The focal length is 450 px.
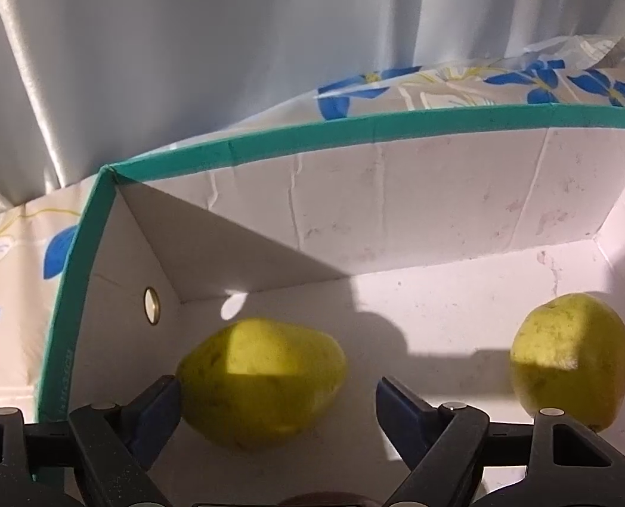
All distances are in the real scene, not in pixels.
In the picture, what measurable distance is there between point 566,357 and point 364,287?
0.12 metres

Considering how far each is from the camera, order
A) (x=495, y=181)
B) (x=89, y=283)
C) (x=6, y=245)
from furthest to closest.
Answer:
1. (x=6, y=245)
2. (x=495, y=181)
3. (x=89, y=283)

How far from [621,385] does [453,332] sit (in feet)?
0.32

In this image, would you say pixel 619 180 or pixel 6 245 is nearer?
pixel 619 180

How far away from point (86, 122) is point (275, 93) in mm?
167

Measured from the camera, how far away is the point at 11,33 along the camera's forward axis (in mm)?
217

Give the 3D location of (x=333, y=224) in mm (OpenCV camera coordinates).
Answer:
(11, -14, 223)

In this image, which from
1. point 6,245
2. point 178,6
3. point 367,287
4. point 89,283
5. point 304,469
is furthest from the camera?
point 6,245

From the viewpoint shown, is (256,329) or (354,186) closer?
(256,329)

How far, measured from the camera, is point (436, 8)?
1.198 ft

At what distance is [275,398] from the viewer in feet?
0.47

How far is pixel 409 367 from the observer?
0.22m

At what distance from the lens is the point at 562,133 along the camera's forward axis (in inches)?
7.60

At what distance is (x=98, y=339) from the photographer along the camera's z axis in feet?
0.49

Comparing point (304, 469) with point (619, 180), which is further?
point (619, 180)

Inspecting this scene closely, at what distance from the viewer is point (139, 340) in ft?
0.62

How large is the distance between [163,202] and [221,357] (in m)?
0.08

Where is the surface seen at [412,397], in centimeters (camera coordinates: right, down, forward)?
(2.9, 4.0, 11.8)

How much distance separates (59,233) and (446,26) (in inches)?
15.45

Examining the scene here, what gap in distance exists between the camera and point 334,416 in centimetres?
20.9

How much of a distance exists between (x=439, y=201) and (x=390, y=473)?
0.14m

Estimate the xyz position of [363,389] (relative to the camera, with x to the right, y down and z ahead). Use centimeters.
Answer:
(2.6, 6.8, 21.7)

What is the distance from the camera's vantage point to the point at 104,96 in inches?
11.78
